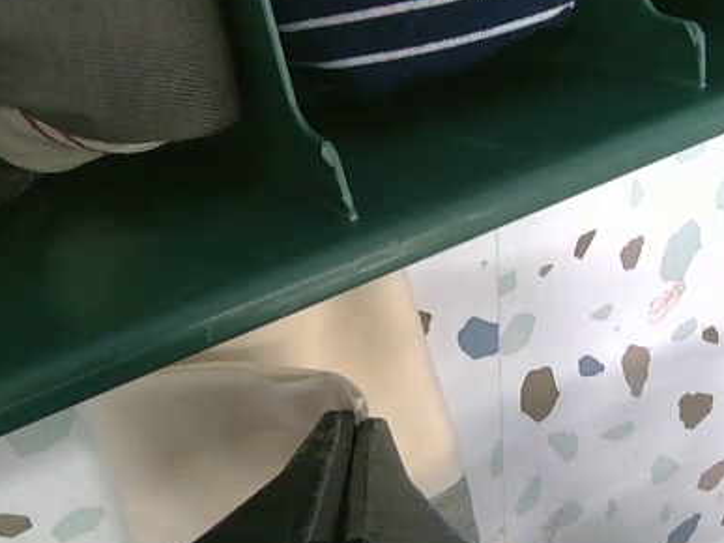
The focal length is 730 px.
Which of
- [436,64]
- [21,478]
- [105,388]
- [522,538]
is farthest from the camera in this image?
[522,538]

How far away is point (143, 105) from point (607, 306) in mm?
173

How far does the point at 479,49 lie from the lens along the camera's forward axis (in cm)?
10.9

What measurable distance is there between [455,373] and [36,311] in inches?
5.45

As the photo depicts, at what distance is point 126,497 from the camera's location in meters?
0.17

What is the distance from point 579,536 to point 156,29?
0.23m

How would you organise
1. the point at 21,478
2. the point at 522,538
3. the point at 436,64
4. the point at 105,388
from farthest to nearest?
the point at 522,538 > the point at 21,478 > the point at 436,64 > the point at 105,388

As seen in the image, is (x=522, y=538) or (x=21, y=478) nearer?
(x=21, y=478)

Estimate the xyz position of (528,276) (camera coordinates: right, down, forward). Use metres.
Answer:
(0.047, 0.001, 0.205)

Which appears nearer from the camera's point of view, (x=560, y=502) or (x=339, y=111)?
(x=339, y=111)

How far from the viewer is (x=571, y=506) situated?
0.24 meters

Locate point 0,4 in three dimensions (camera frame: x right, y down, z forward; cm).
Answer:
(-3.6, -2.6, 7.5)

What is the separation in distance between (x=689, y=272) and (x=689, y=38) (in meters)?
0.15

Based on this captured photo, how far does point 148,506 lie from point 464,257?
10.0cm

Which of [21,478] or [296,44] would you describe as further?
[21,478]

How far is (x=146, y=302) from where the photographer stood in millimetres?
79

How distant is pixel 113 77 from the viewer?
0.267 ft

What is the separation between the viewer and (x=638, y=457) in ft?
0.82

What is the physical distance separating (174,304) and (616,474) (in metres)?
0.21

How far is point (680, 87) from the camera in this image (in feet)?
0.35

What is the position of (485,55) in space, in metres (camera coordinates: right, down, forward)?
(0.019, -0.032, 0.110)

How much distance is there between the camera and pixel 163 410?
0.17 m

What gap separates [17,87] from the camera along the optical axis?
7.9 centimetres
